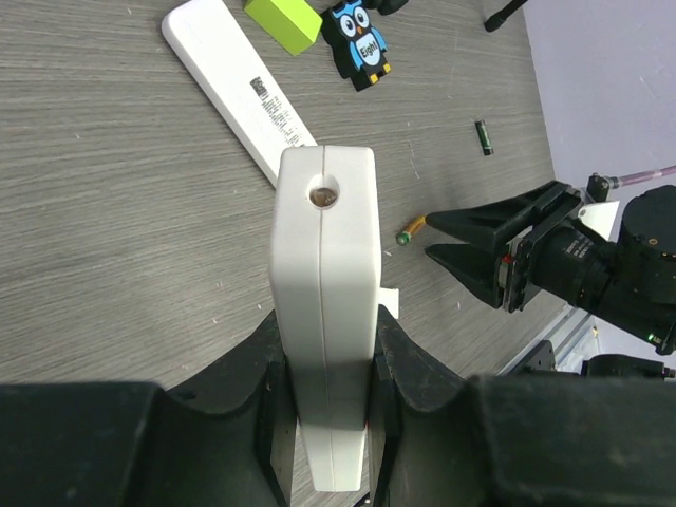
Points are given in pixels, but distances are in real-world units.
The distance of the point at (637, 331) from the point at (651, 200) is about 10.0 centimeters.
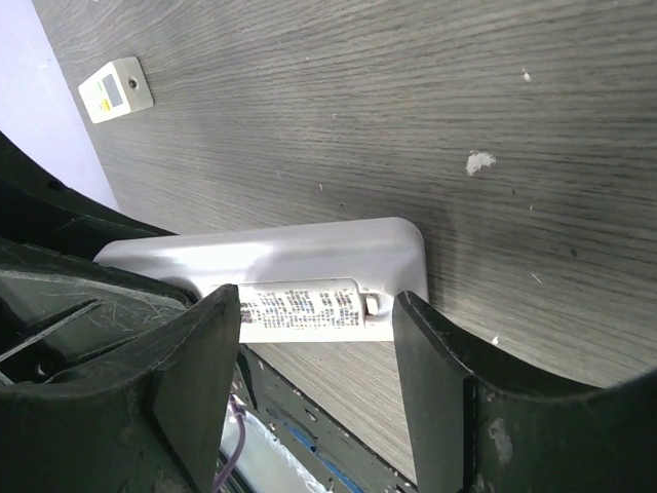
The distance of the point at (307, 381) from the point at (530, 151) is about 24.2 centimeters.
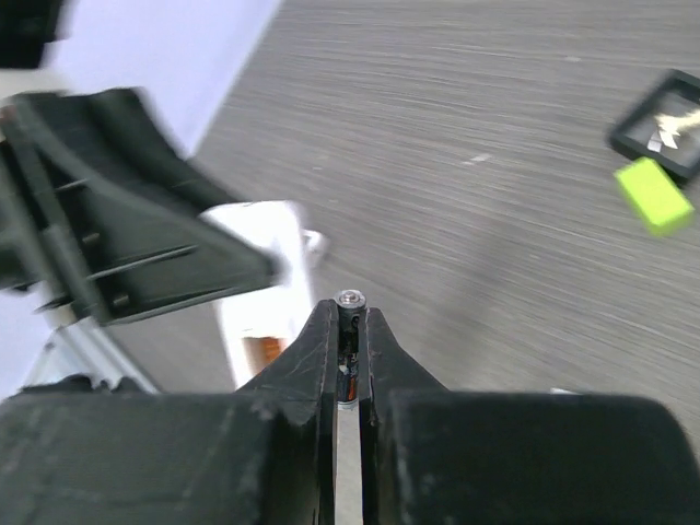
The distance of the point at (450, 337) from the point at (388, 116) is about 26.2 centimeters.
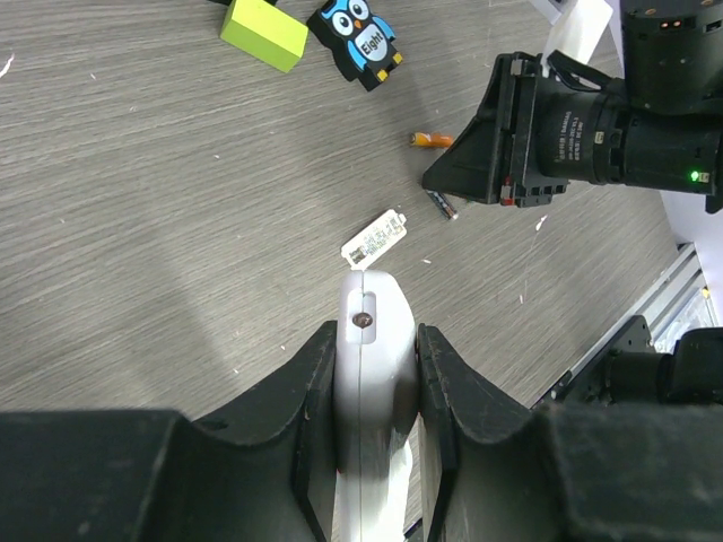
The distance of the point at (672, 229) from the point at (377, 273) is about 71.7 centimeters.
